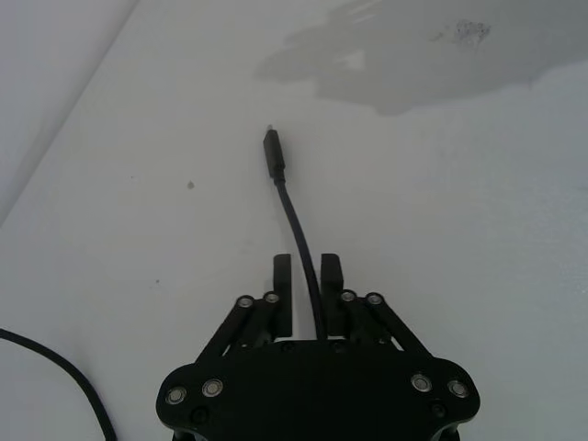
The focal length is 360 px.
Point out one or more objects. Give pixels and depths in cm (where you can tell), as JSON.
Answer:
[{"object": "cable", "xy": [311, 277]}, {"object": "plug", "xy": [274, 154], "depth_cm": 19.5}]

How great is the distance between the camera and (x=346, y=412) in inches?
3.55

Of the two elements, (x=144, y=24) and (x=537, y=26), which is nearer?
(x=537, y=26)

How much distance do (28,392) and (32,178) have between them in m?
0.165

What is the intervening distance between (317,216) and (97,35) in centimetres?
29.6

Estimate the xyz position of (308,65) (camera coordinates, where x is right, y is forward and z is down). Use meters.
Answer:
(0.010, 0.229, -0.099)

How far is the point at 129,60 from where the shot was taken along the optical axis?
11.57 inches

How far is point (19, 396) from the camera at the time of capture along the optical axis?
208mm

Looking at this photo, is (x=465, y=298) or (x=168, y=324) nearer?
(x=465, y=298)

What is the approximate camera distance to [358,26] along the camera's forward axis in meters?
0.230

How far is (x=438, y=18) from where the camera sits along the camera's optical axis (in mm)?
216

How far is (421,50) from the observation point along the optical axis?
0.210 meters

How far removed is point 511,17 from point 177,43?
229 millimetres

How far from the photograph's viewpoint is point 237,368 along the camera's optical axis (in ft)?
0.335

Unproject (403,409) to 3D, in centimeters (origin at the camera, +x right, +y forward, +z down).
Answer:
(2.8, 9.0, 4.7)

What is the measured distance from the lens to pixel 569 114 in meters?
0.173

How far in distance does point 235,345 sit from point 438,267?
0.095 meters

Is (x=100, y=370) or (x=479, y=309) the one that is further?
(x=100, y=370)
